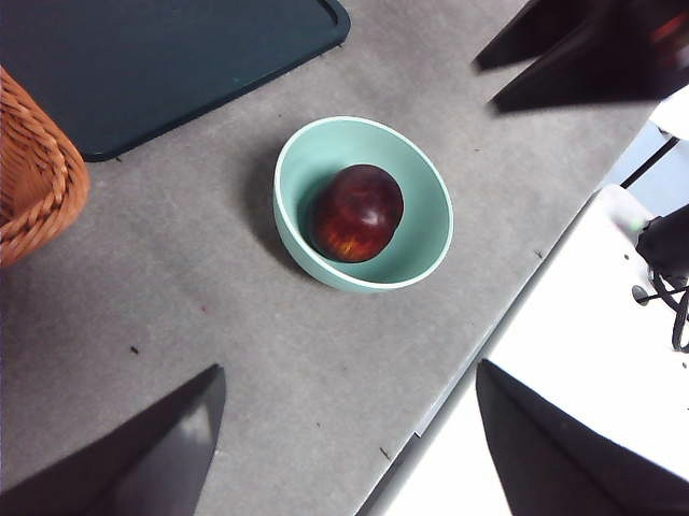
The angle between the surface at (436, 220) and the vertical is 21°.
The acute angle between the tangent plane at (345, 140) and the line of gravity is 12°.
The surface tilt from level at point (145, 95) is 1°.
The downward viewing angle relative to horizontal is 58°.
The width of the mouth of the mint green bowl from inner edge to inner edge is 11.5 cm.
